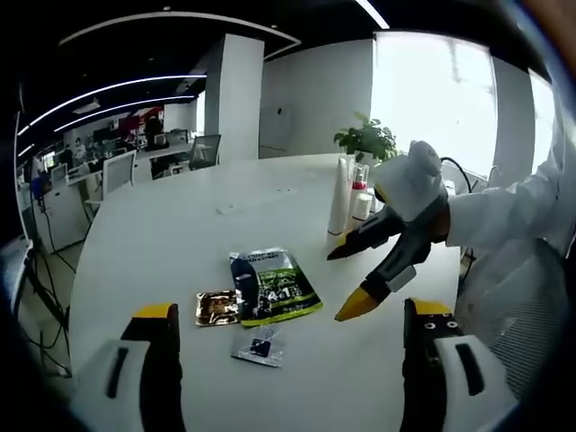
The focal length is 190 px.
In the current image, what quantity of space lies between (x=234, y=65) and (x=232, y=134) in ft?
3.760

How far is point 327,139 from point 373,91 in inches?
42.56

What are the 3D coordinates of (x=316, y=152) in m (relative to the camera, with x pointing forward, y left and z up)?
(2.975, -0.396, 1.035)

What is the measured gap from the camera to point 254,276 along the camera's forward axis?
0.965 ft

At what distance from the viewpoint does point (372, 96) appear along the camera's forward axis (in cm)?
206.9

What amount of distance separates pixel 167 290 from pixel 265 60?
451.2 cm

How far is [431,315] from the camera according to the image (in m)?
0.070

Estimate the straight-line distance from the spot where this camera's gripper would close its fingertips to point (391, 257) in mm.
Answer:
117

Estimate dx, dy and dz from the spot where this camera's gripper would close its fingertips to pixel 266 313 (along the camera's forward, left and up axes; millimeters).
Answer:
(111, 32, -84)

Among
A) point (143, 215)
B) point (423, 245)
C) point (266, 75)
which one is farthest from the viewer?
point (266, 75)

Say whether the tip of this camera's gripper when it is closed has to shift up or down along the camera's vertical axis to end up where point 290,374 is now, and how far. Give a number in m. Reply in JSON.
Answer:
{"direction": "down", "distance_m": 0.127}

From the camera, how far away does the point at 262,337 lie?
0.200 metres

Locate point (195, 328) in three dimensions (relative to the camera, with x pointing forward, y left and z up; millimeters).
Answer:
(198, 129, -150)

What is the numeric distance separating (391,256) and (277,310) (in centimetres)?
16.5

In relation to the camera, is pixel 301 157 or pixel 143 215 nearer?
pixel 143 215

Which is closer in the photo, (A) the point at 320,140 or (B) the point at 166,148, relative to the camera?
(B) the point at 166,148

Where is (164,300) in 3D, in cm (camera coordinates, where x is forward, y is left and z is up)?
(22.6, 20.0, -13.1)

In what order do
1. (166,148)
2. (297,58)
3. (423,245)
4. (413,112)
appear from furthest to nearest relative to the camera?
1. (297,58)
2. (166,148)
3. (413,112)
4. (423,245)

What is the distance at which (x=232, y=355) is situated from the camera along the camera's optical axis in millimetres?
172

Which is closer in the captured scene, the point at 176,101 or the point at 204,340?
the point at 204,340

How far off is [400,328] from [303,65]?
366.9 cm

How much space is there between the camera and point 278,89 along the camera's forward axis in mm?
3085

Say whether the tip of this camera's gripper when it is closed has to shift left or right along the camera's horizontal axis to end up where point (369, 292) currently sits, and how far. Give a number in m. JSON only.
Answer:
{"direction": "right", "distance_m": 0.080}

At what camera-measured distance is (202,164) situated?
1952mm

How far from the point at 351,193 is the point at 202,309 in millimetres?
322

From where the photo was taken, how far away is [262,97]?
11.253 feet

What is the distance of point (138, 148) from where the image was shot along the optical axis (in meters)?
2.662
